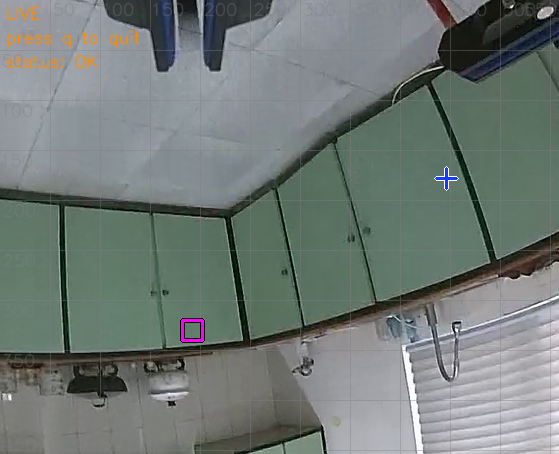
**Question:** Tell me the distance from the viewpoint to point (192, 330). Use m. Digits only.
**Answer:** 2.08

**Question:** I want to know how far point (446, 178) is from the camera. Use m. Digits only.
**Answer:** 1.45

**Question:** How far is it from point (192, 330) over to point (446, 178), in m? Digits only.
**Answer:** 1.35

